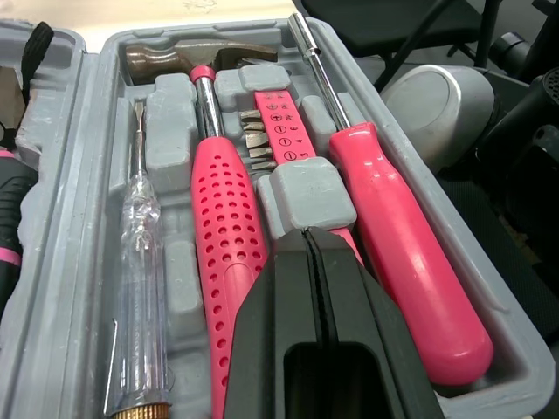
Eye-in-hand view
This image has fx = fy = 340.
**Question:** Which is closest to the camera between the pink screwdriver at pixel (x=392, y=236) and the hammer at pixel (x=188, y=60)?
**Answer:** the pink screwdriver

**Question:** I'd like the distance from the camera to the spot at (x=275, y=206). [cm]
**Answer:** 11.3 centimetres

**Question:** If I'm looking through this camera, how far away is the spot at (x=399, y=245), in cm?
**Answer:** 10.0 centimetres

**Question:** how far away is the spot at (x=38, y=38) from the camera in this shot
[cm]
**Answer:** 16.4 centimetres

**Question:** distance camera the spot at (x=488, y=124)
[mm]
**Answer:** 225 millimetres

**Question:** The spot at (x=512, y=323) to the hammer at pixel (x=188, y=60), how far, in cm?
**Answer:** 16.8 centimetres

